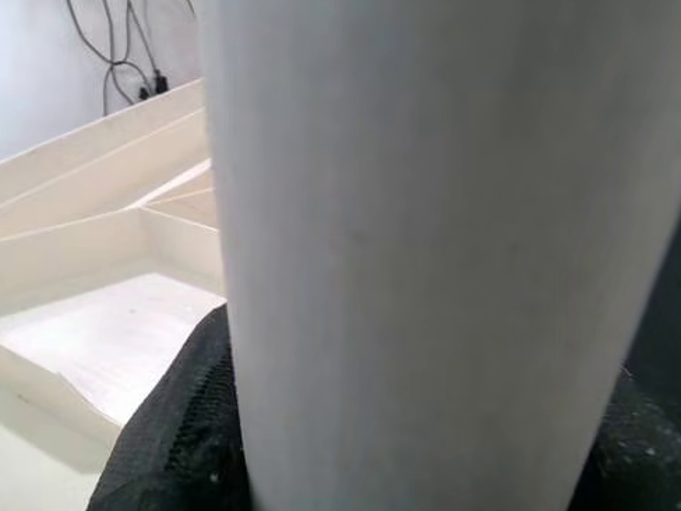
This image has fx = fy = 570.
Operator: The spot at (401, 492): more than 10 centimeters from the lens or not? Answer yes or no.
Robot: No.
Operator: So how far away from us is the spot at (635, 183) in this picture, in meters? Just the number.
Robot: 0.051
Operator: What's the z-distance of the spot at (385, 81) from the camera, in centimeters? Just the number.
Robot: 4.6
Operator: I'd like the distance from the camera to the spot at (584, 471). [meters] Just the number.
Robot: 0.060
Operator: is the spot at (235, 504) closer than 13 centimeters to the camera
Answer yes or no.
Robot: Yes.
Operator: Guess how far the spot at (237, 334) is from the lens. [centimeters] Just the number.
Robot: 5.6
